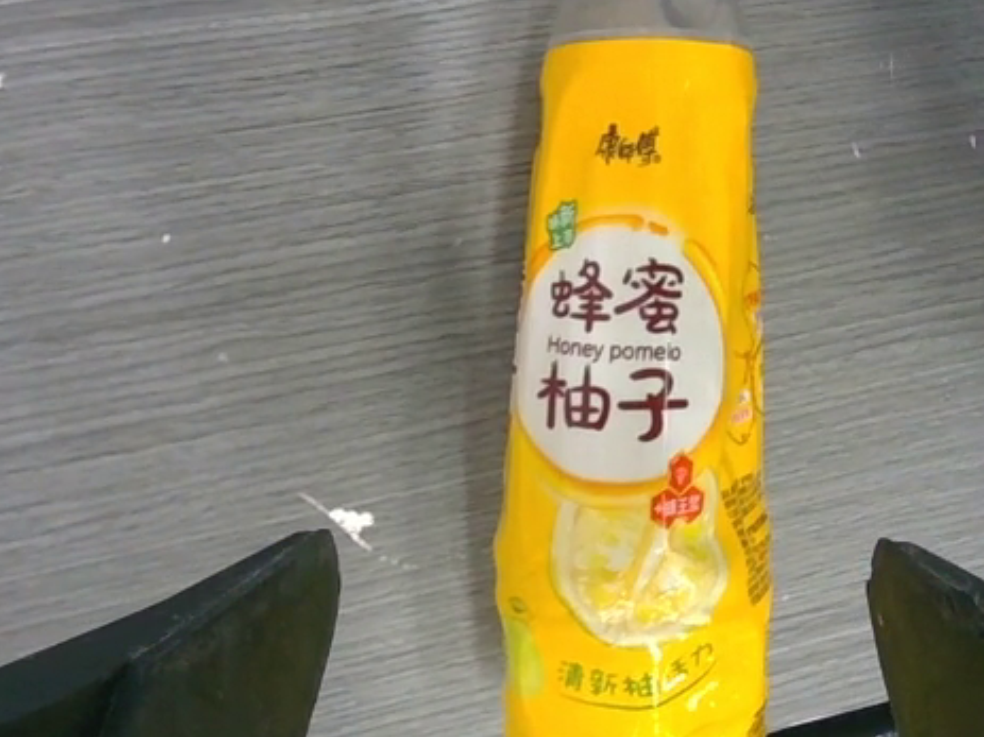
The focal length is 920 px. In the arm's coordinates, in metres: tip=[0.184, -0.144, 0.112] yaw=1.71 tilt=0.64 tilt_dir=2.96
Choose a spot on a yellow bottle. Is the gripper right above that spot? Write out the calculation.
Yellow bottle: pixel (634, 353)
Spot straight below the gripper: (546, 462)
Gap right in the image ≈ 0.017 m
Gap up in the image ≈ 0.024 m
Image right, in the arm's axes = (cos(yaw), sin(yaw)) = (cos(1.71), sin(1.71)) = (-0.139, 0.990)
Image up, in the arm's axes = (-sin(yaw), cos(yaw)) = (-0.990, -0.139)
Move = gap right · image right + gap up · image up = 0.017 · (-0.139, 0.990) + 0.024 · (-0.990, -0.139) = (-0.026, 0.013) m
New position = tip + move = (0.184, -0.144) + (-0.026, 0.013) = (0.158, -0.131) m
Length of the move = √((-0.026)² + 0.013²) = 0.029 m
Lined up (within 0.02 m)? 0.029 ≥ 0.02, so no
